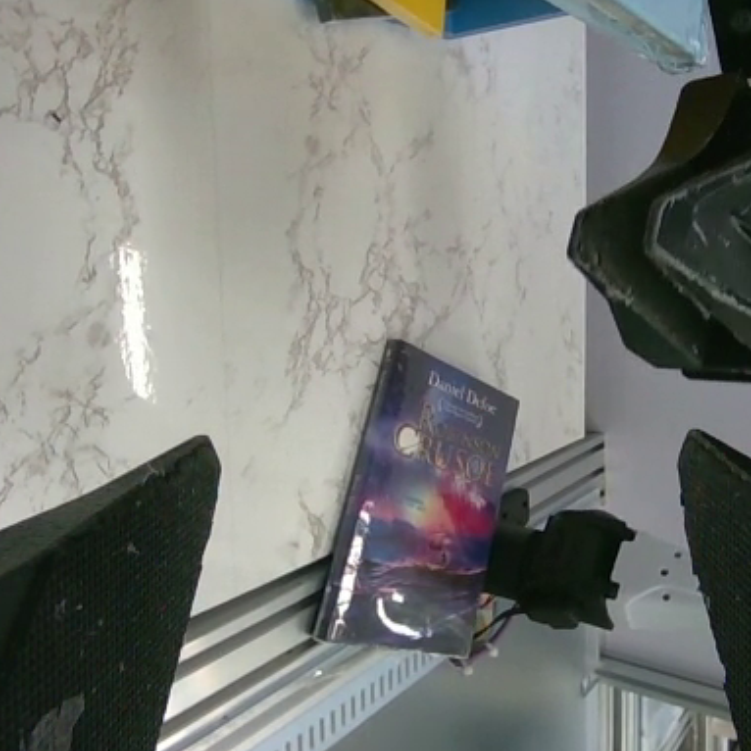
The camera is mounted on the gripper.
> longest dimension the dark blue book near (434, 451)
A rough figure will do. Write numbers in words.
twenty-one centimetres
